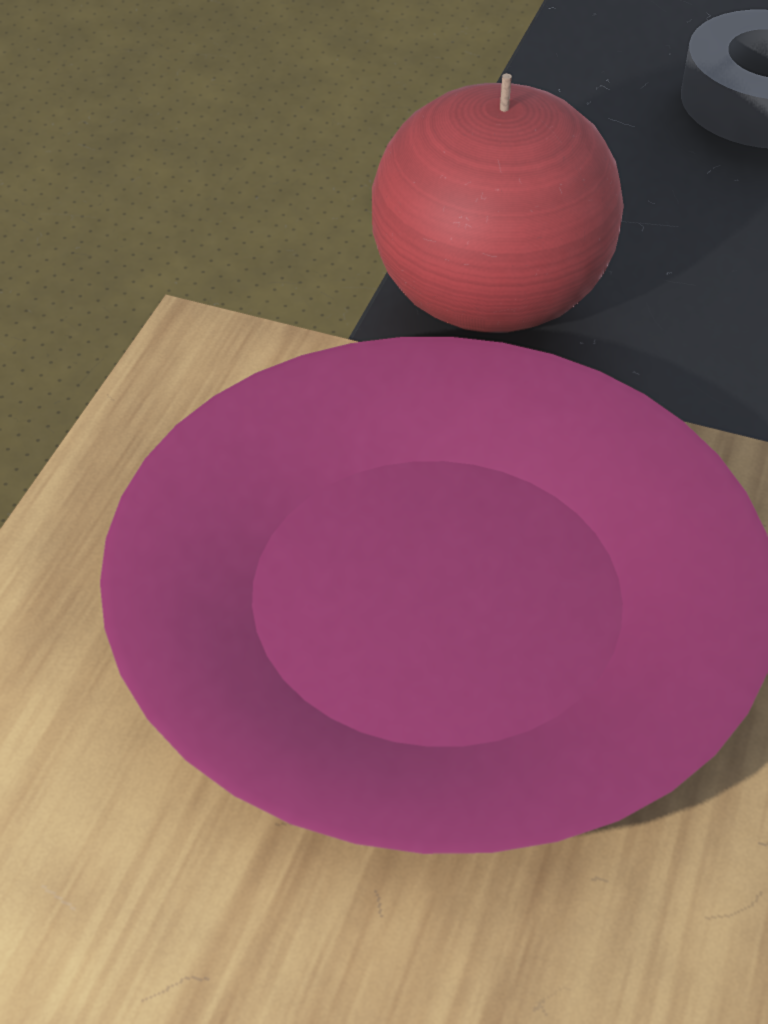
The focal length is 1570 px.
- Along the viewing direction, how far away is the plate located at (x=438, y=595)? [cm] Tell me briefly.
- That's 39.3 centimeters.
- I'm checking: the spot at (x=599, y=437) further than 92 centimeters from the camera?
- nope
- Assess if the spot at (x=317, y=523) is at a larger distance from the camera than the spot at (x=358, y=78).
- nope
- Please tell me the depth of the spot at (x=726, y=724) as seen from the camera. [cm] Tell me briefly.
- It's roughly 35.2 centimeters from the lens.
